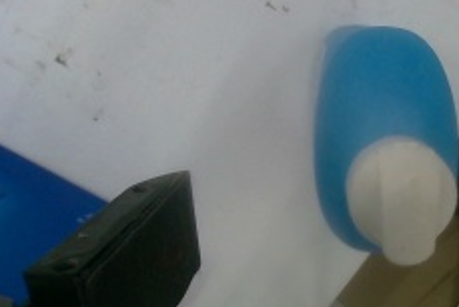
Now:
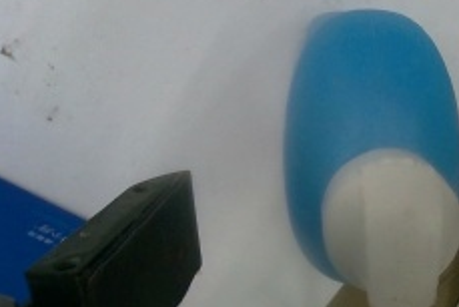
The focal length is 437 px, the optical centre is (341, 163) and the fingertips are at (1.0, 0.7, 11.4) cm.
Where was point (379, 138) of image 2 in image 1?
[392, 127]
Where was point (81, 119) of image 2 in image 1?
[123, 119]
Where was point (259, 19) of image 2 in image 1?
[283, 31]
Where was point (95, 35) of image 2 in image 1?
[138, 45]
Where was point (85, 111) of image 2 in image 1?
[127, 112]
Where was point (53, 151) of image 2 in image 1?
[97, 148]
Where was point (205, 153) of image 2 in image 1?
[235, 147]
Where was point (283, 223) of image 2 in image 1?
[310, 202]
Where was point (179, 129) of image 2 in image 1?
[211, 127]
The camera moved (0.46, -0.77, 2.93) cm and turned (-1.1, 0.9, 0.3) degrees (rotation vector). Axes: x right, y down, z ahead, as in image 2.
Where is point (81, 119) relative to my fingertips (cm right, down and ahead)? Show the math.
In image 1: (123, 119)
Lens distortion: small
Without the rotation = (123, 119) rotated by (1.1, -0.9, -0.3) degrees = (114, 111)
Disparity in x = 114 - 81 = 33 px
Pixels from centre = 114 - 341 = -227 px
Depth = (focal length * move right - pixels from centre * move ahead) / disparity = (437 * 0.46 - (-227) * 2.93) / 33 = (201.02 - (-665.11)) / 33 = 866.13 / 33 = 26.2 cm
Right of the camera = (x - centre x) * depth / focal length = (81 - 341) * 26.2 / 437 = -15.6 cm
Down from the camera = (y - centre y) * depth / focal length = (119 - 163) * 26.2 / 437 = -2.6 cm
From the fingertips = (right, down, depth) - fingertips = (-15.6, -2.6, 26.2) - (1.0, 0.7, 11.4) = (-16.6, -3.3, 14.8) cm
Is that point where the fingertips would close? no
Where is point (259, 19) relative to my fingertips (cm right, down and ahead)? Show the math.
In image 1: (283, 31)
Lens distortion: small
Without the rotation = (283, 31) rotated by (1.1, -0.9, -0.3) degrees = (275, 22)
Disparity in x = 275 - 259 = 16 px
Pixels from centre = 275 - 341 = -66 px
Depth = (focal length * move right - pixels from centre * move ahead) / disparity = (437 * 0.46 - (-66) * 2.93) / 16 = (201.02 - (-193.38)) / 16 = 394.4 / 16 = 24.6 cm
Right of the camera = (x - centre x) * depth / focal length = (259 - 341) * 24.6 / 437 = -4.6 cm
Down from the camera = (y - centre y) * depth / focal length = (19 - 163) * 24.6 / 437 = -8.1 cm
From the fingertips = (right, down, depth) - fingertips = (-4.6, -8.1, 24.6) - (1.0, 0.7, 11.4) = (-5.6, -8.8, 13.2) cm
Is that point where the fingertips would close? no
